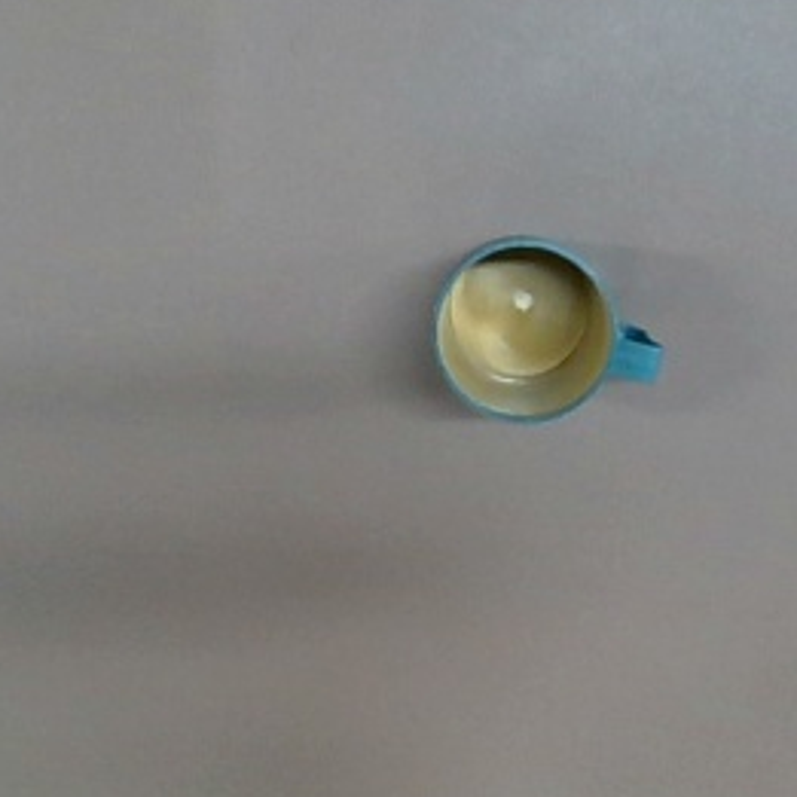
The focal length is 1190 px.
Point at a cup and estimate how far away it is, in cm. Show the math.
Position in the image: (532, 337)
Edges: (464, 402), (602, 281)
Apparent span = sqrt((602 - 464)^2 + (402 - 281)^2) = 184 px
Real span: about 9.2 cm
Distance from the camera = focal length * real span / apparent span = 1190 * 9.2 / 184 = 59.5 cm
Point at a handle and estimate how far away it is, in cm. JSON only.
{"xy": [633, 358], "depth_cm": 59.9}
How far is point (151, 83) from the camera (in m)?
0.59
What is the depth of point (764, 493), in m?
0.63
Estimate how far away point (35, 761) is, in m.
0.69
